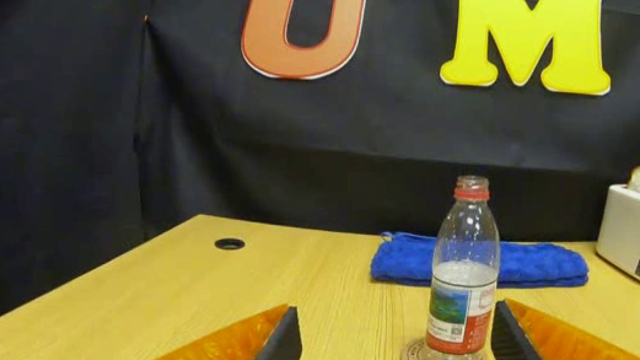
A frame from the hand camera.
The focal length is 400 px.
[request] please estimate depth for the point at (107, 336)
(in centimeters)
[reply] 34.3
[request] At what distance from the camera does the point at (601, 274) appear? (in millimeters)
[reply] 499
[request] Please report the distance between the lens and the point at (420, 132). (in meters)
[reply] 0.694
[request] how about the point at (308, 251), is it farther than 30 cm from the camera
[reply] Yes.
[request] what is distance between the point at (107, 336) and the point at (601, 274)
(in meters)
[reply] 0.703
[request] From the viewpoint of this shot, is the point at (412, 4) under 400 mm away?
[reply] No.
